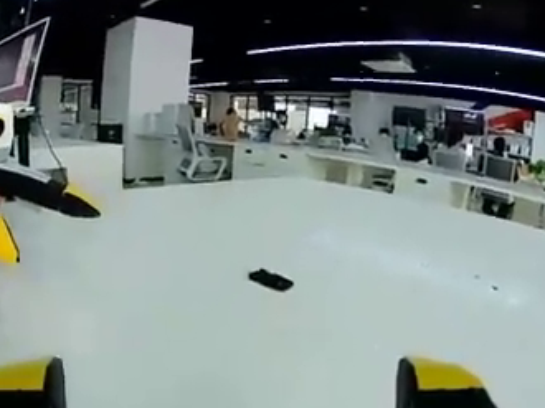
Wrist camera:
- What distance is there between the buckle seen at x=273, y=279 and the point at x=116, y=12, in cm? Format: JSON
- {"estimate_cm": 521.8}
- What distance is there between the point at x=5, y=362 and the point at x=60, y=276, in cm? Format: JSON
- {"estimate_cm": 13.8}
- What distance is there between the point at x=99, y=301 and the point at x=161, y=218, in cm? Format: JSON
- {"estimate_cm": 26.7}
- What distance is there between the point at x=170, y=347 and the point at x=360, y=190, in cm? Format: JSON
- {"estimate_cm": 84.9}
- What's the depth of the buckle seen at x=273, y=279 in this frame, in cm? Format: JSON
- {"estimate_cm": 33.2}
